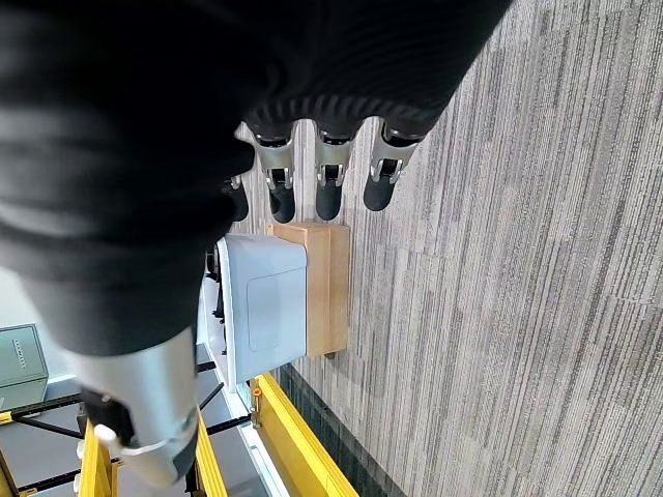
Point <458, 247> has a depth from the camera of 69 cm.
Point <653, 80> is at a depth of 41 cm.
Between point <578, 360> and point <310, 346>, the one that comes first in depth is point <578, 360>.
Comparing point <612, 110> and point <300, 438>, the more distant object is point <300, 438>.
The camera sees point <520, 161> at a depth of 56 cm.
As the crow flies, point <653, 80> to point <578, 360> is 42 cm.
